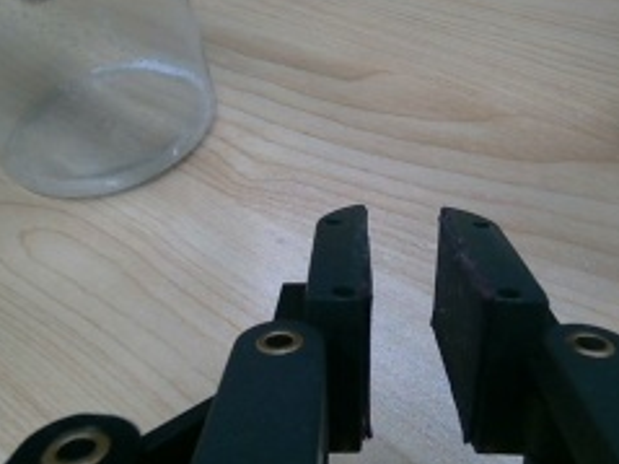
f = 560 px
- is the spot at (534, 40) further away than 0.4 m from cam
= no
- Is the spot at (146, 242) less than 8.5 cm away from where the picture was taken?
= no
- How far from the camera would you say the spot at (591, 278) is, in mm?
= 150
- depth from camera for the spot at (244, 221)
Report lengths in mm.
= 177
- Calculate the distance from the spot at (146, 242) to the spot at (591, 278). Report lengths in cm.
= 13.0
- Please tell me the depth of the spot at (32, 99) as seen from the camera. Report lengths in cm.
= 15.9
